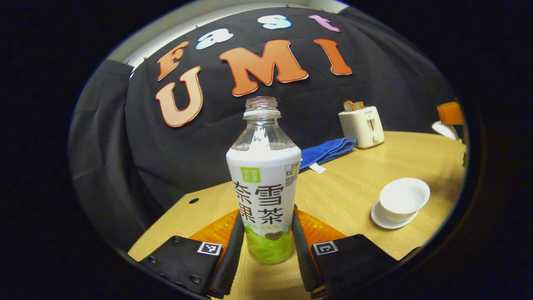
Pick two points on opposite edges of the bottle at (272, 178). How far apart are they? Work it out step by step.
Actual size ≈ 4.9 cm
Opposite edges: (234, 187), (298, 173)
Size in the image = √((298 − 234)² + (187 − 173)²) = 66 px
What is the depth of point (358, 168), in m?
0.306
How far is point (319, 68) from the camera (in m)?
0.470
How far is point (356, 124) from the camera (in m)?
0.397
